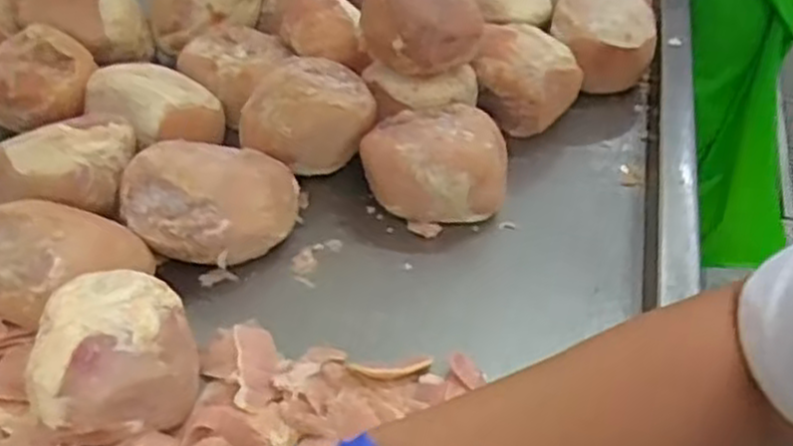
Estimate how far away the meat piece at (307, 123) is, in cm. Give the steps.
Edges: (252, 92), (358, 147)
Real size: about 11.9 cm
Apparent size = sqrt((358 - 252)^2 + (147 - 92)^2) = 119 px
Focal length: about 800 px
Distance from the camera = focal length * real size / apparent size = 800 * 11.9 / 119 = 80.0 cm
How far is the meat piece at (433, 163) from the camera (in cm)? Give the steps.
Edges: (361, 163), (508, 163)
Real size: about 14.4 cm
Apparent size = 508 - 361 = 147 px
Distance from the camera = focal length * real size / apparent size = 800 * 14.4 / 147 = 78.4 cm
